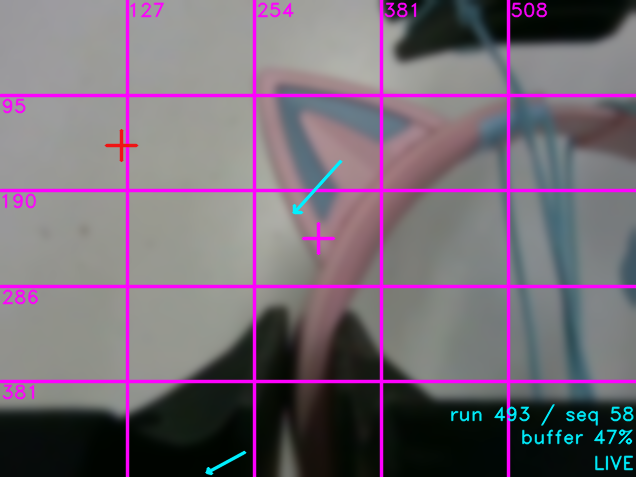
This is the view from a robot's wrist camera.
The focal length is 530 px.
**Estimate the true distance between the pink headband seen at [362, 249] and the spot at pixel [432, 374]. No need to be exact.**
28cm

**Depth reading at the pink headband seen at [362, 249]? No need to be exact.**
13cm

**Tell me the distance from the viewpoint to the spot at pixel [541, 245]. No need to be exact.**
39cm

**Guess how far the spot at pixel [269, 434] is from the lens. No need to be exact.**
10cm

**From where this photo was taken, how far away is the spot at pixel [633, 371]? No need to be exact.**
39cm

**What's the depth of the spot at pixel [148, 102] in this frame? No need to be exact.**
38cm

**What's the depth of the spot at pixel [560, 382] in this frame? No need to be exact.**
38cm

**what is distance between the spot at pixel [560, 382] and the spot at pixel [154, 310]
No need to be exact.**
30cm

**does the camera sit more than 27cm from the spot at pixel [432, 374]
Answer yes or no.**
Yes

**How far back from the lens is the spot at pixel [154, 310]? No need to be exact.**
37cm

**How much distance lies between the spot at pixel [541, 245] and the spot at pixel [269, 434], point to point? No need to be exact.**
34cm

